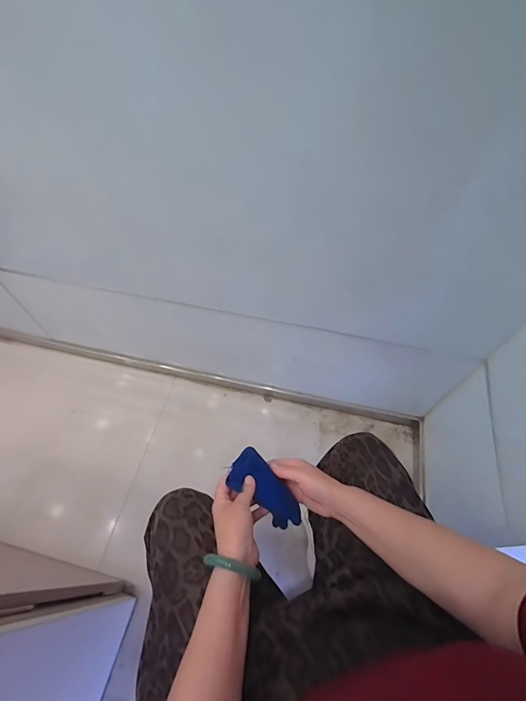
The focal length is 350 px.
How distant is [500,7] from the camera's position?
39.4 cm

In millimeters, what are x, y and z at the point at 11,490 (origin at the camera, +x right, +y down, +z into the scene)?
(-664, 371, 917)

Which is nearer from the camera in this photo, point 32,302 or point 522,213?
point 522,213

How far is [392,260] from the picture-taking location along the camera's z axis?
88.4 centimetres

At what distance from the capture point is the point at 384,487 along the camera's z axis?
493 mm

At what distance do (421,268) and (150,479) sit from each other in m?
0.899

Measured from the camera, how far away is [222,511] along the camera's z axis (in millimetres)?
445

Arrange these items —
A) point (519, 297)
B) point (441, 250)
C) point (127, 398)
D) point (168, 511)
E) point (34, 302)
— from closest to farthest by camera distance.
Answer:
point (168, 511)
point (519, 297)
point (441, 250)
point (34, 302)
point (127, 398)

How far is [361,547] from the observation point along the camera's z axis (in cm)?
46.1

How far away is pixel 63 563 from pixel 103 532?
0.402 feet

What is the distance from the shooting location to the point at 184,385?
107.0cm

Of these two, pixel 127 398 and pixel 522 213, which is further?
pixel 127 398

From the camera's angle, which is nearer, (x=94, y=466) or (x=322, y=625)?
(x=322, y=625)

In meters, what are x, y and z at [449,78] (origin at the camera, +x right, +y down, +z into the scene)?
(0.280, -0.409, 0.522)

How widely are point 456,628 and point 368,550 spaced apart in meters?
0.114

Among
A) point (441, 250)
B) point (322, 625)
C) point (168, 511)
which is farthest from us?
point (441, 250)

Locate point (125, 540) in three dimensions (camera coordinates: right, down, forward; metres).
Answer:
(-0.351, 0.484, 0.884)

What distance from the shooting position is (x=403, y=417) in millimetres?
1012

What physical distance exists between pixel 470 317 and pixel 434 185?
298 mm

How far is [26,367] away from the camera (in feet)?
3.547

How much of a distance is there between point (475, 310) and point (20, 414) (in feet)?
4.011

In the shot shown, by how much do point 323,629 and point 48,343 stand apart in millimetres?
1111

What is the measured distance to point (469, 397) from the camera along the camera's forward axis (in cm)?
87.5
